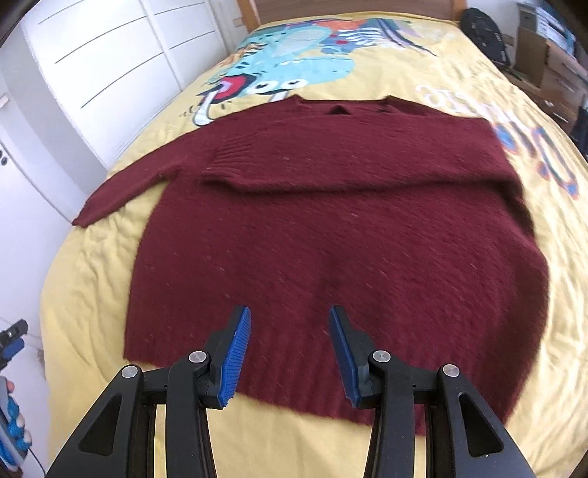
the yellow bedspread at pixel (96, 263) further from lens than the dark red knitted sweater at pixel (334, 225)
yes
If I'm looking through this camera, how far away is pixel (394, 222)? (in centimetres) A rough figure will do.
Pixel (394, 222) sits about 21 centimetres away.
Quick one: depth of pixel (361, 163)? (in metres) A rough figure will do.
Roughly 0.26 metres from the viewpoint.
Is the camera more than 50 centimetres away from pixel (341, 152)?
no
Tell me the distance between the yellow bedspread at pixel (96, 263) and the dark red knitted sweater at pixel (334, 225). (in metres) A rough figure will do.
Close to 0.40 metres.
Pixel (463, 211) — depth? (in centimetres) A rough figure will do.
It's roughly 20 centimetres from the lens.
